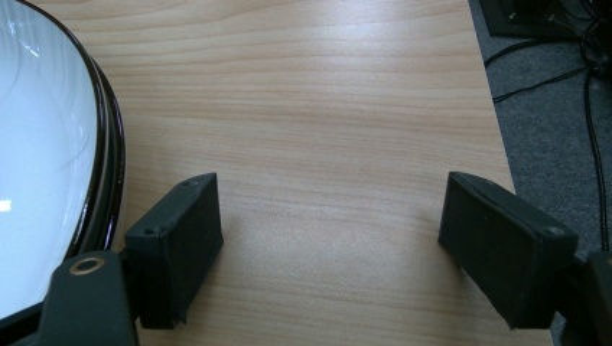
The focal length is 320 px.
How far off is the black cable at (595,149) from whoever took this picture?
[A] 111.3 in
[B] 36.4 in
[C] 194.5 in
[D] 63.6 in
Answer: [B]
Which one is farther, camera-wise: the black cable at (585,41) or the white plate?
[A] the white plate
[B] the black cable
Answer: [B]
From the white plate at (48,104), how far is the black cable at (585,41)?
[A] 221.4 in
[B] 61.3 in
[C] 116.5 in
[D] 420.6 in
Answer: [B]
